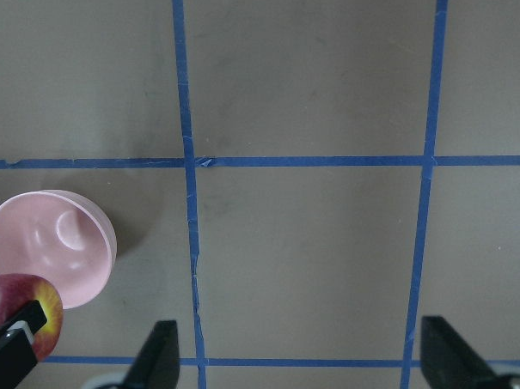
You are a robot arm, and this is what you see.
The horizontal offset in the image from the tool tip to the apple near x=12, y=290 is 0.204 m left.
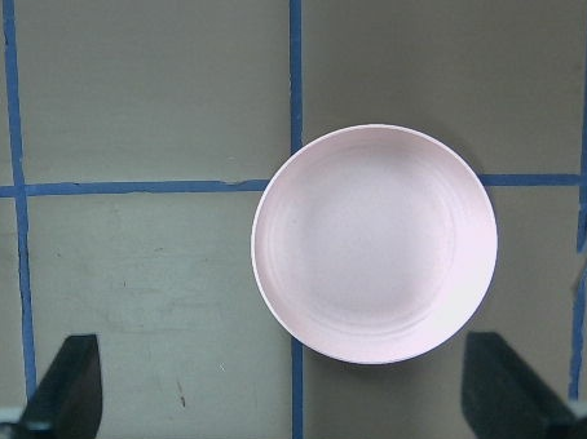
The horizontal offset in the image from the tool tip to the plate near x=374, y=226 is 0.096 m right.
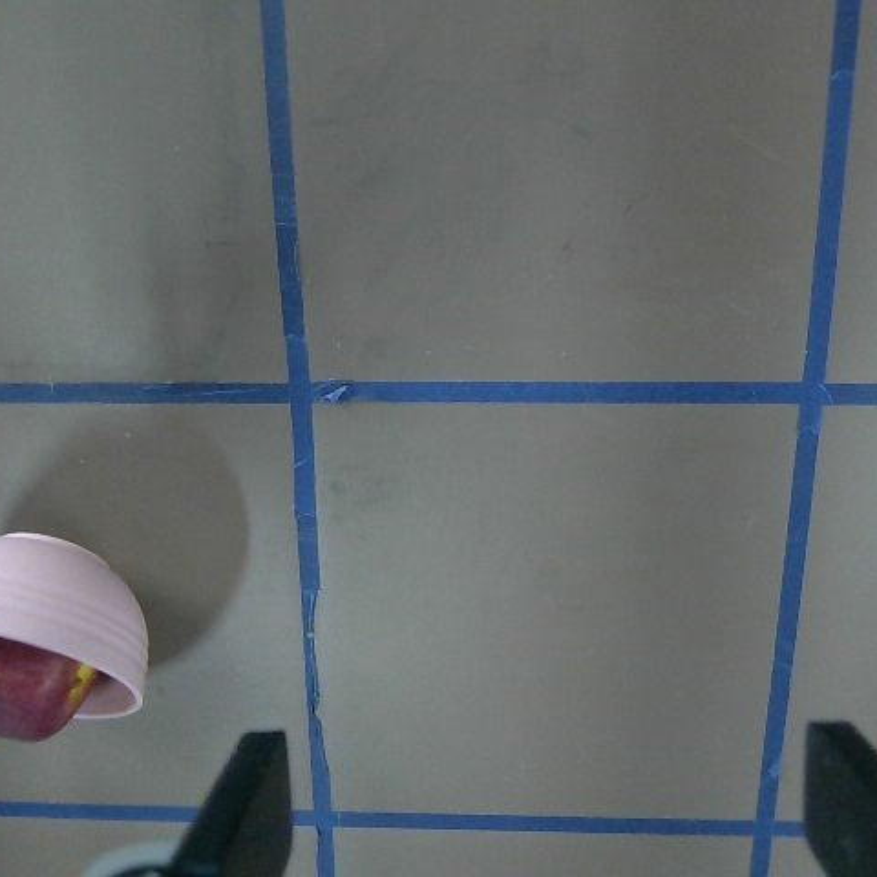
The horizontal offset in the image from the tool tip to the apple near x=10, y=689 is 0.215 m left.
